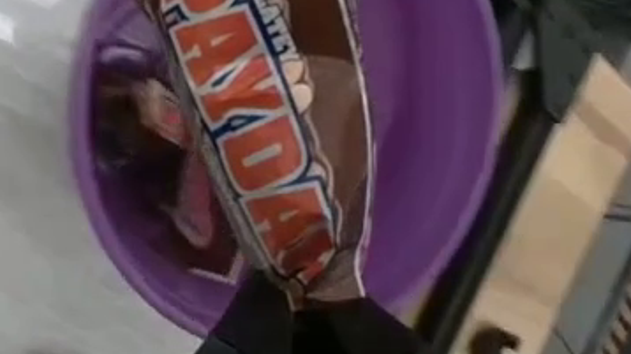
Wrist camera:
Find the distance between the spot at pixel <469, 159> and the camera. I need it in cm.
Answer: 21.0 centimetres
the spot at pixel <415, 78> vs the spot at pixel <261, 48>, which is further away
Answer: the spot at pixel <415, 78>
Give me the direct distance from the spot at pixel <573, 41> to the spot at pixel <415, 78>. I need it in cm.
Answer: 20.8 centimetres
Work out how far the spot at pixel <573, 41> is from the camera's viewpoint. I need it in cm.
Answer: 37.8 centimetres
